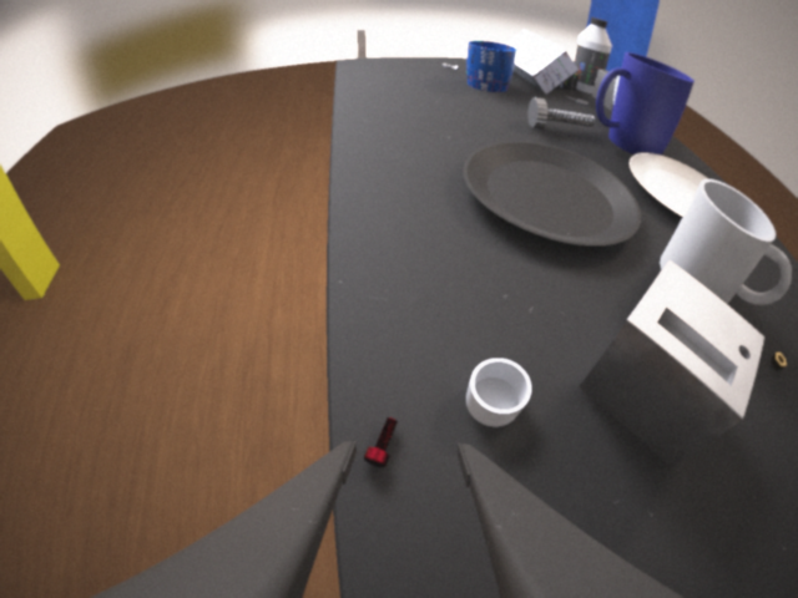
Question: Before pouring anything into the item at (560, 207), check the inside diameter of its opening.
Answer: Approx. 16.1 centimeters

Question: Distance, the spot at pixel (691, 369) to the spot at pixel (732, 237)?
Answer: Approx. 13.4 centimeters

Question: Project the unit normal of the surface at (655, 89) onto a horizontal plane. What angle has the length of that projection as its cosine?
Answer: Approx. 1 degree

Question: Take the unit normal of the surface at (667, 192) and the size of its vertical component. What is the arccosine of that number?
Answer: Approx. 0 degrees

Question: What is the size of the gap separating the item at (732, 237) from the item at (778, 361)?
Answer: Approx. 3.9 centimeters

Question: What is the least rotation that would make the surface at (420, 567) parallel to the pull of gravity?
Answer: Approx. 90 degrees

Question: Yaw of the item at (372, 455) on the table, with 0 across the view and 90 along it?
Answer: Approx. 70 degrees

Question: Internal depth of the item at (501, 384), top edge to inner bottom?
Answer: Approx. 1.6 centimeters

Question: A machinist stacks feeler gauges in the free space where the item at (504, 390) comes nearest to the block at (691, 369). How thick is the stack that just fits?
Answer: Approx. 3.7 centimeters

